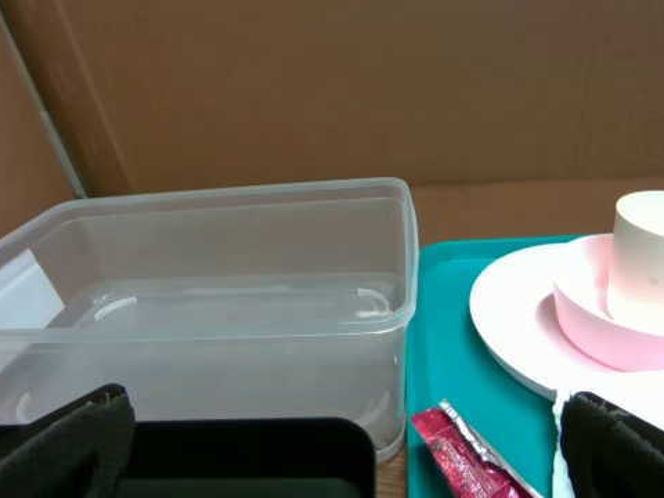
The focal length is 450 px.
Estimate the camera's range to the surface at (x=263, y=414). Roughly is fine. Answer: I'd estimate 278 millimeters.
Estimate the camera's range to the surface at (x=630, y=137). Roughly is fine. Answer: I'd estimate 530 millimeters.
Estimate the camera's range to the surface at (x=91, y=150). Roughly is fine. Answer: I'd estimate 726 millimeters.
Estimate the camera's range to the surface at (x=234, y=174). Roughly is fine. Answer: I'd estimate 682 millimeters.
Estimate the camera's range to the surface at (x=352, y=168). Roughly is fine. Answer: I'd estimate 630 millimeters.
